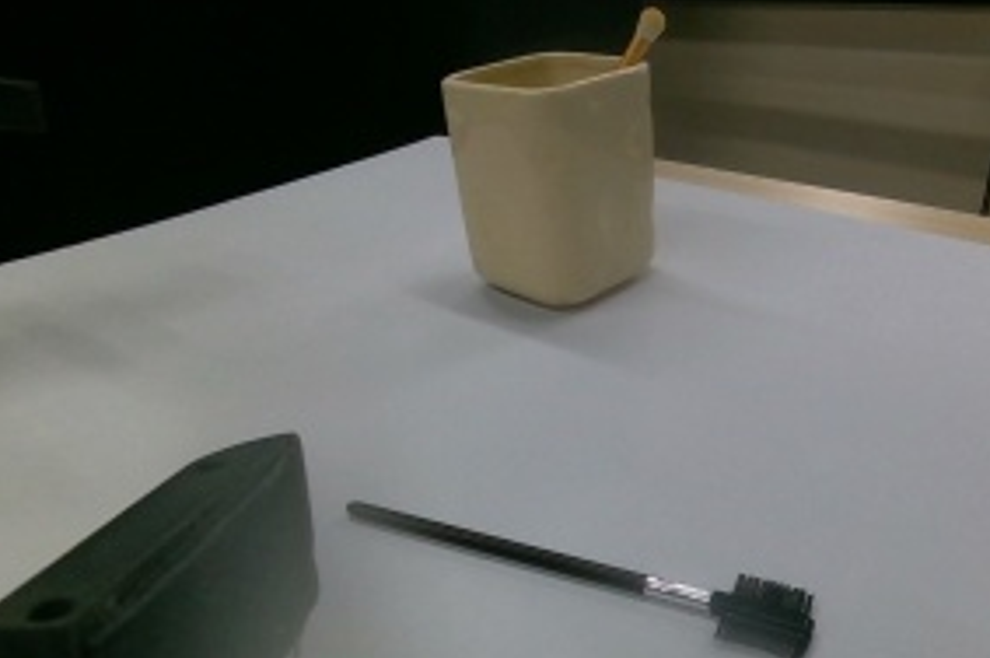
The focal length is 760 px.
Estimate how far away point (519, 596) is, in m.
0.23
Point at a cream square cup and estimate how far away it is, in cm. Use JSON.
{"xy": [547, 110], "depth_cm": 33.2}
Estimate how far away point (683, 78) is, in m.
1.66
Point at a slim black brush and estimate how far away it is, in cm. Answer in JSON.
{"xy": [764, 610], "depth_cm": 21.6}
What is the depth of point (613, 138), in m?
0.36
